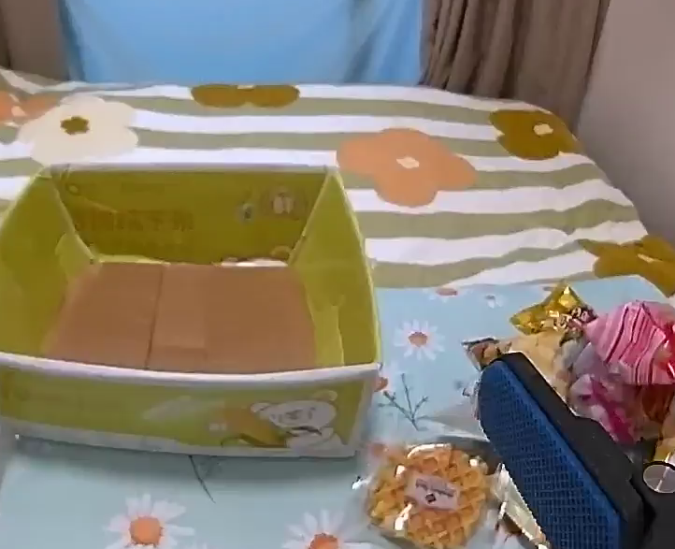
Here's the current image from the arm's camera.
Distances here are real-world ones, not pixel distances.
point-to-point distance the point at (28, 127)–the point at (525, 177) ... 1.1 m
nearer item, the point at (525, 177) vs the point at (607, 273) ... the point at (607, 273)
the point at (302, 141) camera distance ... 1.2 m
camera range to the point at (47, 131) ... 1.1 m
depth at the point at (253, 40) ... 1.6 m
